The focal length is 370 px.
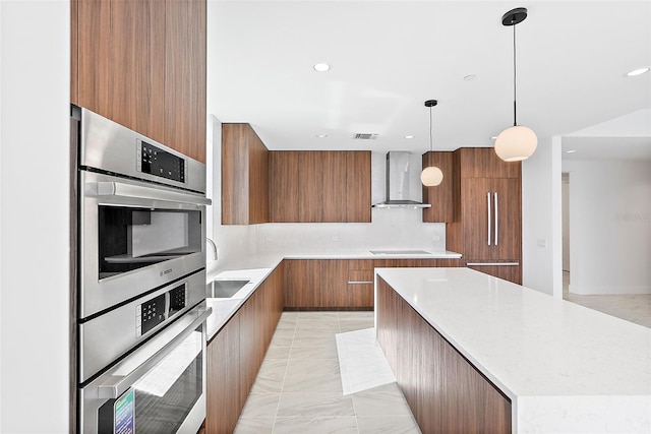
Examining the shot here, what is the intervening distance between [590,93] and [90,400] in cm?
394

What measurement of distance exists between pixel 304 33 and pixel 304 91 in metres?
0.94

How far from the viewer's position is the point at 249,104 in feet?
11.1

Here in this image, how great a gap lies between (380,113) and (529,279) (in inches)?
140

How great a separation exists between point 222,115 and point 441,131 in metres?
2.58

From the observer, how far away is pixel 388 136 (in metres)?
4.73

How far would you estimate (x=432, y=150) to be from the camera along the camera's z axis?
5.76m

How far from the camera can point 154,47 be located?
1.01 m

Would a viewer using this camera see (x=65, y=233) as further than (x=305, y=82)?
No

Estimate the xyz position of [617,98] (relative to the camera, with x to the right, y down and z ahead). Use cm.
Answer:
(262, -107, 329)

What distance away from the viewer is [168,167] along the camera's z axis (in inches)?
40.9

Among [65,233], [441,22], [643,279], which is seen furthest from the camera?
[643,279]

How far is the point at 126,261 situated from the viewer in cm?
82

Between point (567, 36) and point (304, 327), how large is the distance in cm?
370

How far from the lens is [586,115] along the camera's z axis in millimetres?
3836

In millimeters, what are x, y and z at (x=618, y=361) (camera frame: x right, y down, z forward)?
(984, 484, 1230)

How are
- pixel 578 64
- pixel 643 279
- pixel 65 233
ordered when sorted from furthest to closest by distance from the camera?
1. pixel 643 279
2. pixel 578 64
3. pixel 65 233

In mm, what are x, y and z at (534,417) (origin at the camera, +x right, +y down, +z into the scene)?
(576, 552, 1012)

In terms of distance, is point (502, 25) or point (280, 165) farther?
point (280, 165)

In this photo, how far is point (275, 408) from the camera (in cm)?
254

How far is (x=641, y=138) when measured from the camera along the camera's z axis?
478 centimetres

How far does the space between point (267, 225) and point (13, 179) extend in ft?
18.3

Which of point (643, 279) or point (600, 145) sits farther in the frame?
point (643, 279)
